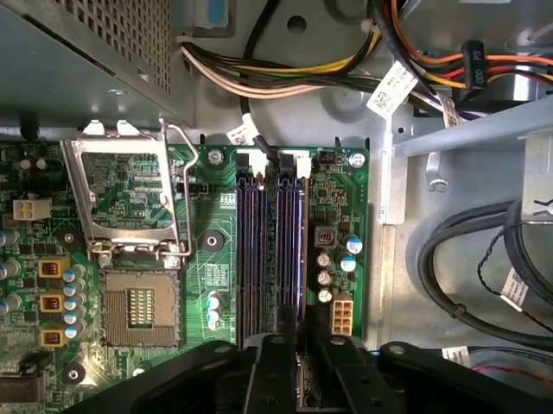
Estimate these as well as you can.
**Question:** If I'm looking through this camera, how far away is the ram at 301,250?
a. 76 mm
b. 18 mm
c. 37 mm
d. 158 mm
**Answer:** d. 158 mm

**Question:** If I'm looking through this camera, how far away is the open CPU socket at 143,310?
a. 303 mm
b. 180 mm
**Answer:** b. 180 mm

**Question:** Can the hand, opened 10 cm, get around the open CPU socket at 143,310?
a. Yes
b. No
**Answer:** a. Yes

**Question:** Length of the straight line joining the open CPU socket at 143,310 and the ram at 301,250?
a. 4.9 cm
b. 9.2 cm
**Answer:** b. 9.2 cm

